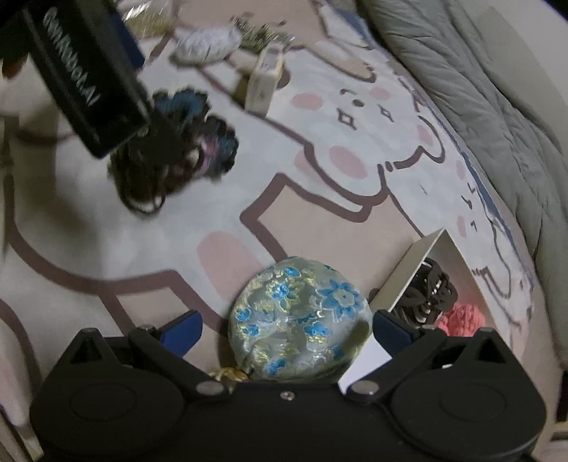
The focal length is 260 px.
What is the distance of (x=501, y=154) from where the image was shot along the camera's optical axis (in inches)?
20.06

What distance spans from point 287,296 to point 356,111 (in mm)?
294

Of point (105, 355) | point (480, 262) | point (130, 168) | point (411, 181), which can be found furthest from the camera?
point (480, 262)

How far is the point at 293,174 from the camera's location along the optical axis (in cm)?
24.3

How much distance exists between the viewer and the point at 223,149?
0.601ft

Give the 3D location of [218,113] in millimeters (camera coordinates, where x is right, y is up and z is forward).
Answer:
(-71, 133, 231)

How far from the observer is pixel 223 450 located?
0.037 m

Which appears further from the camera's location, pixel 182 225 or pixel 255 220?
pixel 255 220

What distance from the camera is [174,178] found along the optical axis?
174 millimetres

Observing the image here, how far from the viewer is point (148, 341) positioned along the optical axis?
7.4 cm

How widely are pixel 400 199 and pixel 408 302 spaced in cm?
14.3

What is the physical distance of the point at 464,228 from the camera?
1.217ft

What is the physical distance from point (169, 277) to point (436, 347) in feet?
0.527

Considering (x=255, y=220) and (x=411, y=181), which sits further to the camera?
(x=411, y=181)

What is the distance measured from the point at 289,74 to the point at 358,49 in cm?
23.4

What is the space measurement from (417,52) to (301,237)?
25.31 inches

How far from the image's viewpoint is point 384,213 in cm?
28.6

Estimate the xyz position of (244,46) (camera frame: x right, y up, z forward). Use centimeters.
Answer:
(-6.2, 27.1, 27.9)

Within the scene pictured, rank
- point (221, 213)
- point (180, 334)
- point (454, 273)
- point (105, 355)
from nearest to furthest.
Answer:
point (105, 355)
point (180, 334)
point (221, 213)
point (454, 273)

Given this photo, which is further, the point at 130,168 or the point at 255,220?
the point at 255,220

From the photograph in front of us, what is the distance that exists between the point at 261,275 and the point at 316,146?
17.3 centimetres

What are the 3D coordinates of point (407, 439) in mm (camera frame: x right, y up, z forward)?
(23, -38, 38)

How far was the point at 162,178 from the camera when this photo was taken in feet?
0.551
